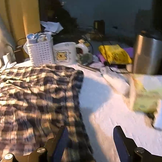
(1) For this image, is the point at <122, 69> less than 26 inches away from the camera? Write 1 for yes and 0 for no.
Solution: 1
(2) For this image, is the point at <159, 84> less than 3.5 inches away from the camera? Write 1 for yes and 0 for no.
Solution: 0
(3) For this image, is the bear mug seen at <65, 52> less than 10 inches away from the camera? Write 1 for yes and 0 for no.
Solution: 0
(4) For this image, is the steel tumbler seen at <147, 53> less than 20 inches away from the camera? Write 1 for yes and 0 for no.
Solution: 1
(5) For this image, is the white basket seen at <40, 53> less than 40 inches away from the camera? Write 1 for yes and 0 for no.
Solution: 1
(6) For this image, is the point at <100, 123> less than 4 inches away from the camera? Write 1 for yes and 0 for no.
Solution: 0
